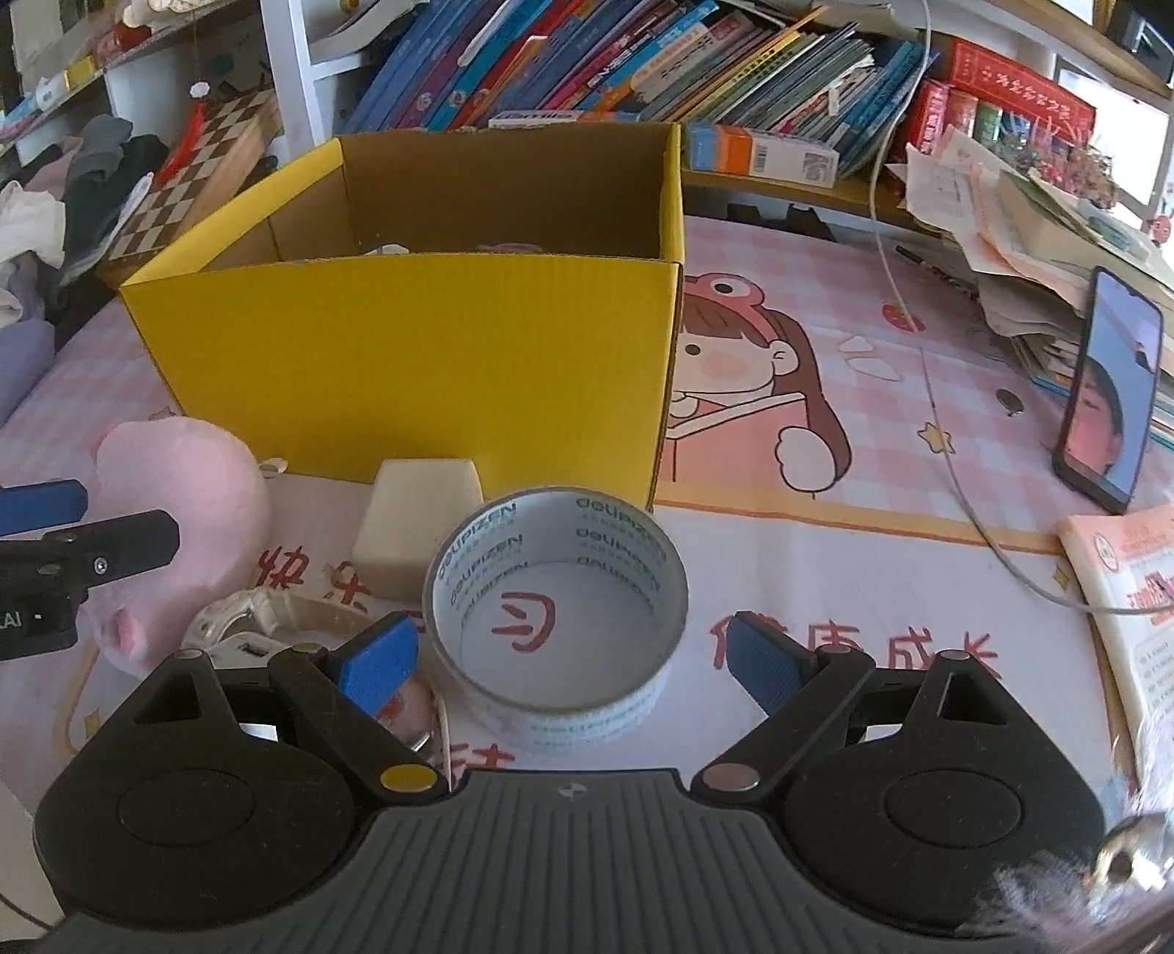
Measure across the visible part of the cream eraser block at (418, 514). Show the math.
True span ≈ 5.9 cm
Opposite edges: (388, 600), (439, 459)
Span in the image = √((439 - 388)² + (600 - 459)²) = 150 px
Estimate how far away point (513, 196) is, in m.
0.32
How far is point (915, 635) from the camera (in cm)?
18.9
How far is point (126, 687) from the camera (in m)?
0.17
